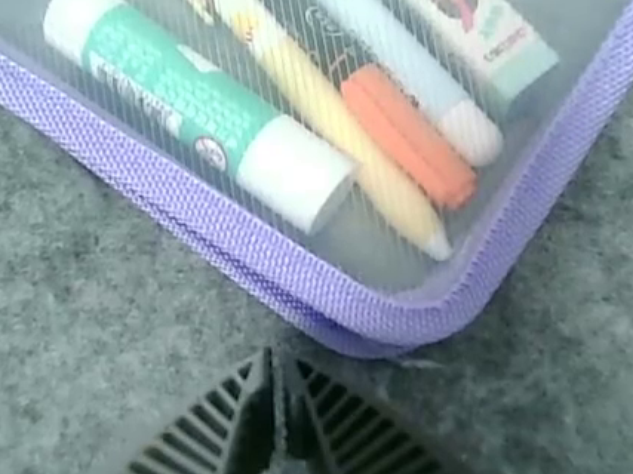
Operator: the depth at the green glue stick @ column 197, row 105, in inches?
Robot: 6.4in
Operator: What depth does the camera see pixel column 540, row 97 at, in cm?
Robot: 17.3cm
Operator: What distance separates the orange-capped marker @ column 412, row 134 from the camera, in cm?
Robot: 16.9cm
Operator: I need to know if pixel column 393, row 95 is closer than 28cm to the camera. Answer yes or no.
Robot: Yes
